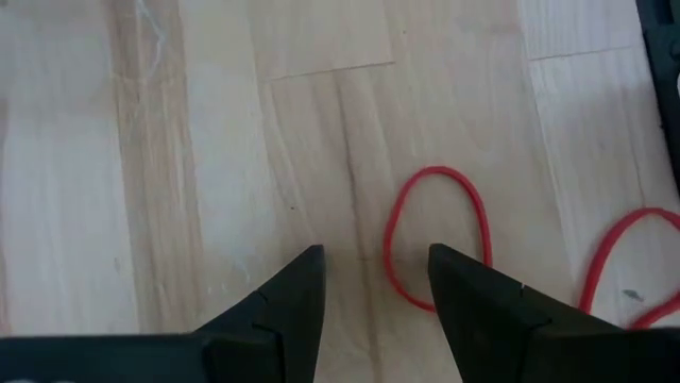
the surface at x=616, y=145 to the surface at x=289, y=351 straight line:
11 cm
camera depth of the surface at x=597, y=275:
10 cm
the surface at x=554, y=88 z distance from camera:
11 cm
